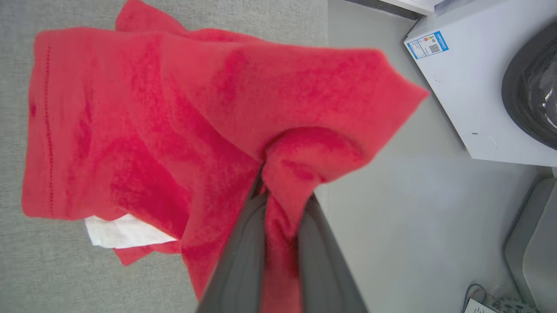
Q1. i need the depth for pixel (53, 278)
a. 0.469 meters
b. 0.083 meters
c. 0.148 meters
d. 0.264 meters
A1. c. 0.148 meters

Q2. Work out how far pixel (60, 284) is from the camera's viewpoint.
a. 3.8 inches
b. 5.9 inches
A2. b. 5.9 inches

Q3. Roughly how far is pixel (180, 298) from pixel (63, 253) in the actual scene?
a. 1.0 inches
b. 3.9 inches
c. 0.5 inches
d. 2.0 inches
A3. b. 3.9 inches

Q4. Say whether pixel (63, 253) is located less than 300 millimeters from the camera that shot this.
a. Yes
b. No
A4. a. Yes

